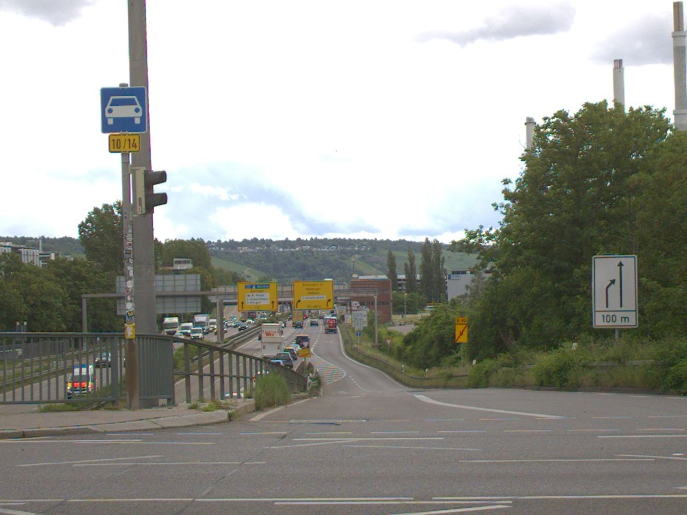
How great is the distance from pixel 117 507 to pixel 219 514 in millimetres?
842

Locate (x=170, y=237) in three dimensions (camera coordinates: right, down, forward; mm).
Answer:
(-2484, -281, 27796)

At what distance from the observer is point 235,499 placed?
12176mm

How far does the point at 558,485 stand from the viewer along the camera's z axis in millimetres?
13003

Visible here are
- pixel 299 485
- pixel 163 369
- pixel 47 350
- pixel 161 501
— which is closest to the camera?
pixel 161 501

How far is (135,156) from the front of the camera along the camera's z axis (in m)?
25.2

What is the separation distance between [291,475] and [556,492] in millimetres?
2435

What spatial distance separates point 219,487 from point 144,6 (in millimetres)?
15810

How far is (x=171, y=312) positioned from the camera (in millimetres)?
27734

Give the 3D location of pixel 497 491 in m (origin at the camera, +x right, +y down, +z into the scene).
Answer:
(1.00, 1.50, 12.48)

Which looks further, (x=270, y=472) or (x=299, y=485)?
(x=270, y=472)

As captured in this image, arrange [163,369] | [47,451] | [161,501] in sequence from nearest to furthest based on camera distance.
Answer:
[161,501] < [47,451] < [163,369]

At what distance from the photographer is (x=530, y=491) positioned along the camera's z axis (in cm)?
1245

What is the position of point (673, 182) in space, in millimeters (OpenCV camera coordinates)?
(11517, -2598, 67152)

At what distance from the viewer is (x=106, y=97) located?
24.9 metres

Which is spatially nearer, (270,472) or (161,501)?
(161,501)

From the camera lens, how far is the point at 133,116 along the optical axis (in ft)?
82.0

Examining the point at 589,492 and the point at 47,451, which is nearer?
the point at 589,492

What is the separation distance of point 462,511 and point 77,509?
2.33 metres

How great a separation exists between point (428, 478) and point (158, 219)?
14438 millimetres

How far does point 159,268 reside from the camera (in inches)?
1088

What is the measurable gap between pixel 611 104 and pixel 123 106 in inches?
2193

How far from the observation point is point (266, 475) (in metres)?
14.2
